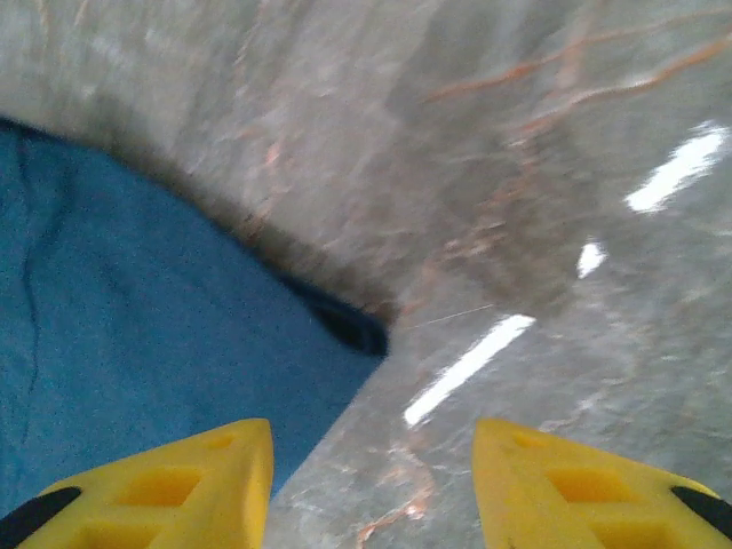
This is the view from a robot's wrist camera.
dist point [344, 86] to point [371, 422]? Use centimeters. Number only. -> 9.7
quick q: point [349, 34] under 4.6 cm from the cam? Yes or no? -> No.
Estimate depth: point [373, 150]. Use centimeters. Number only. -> 10.3
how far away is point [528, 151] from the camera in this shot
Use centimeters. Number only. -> 9.5
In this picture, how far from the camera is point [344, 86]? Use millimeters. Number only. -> 98
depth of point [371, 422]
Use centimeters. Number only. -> 13.9
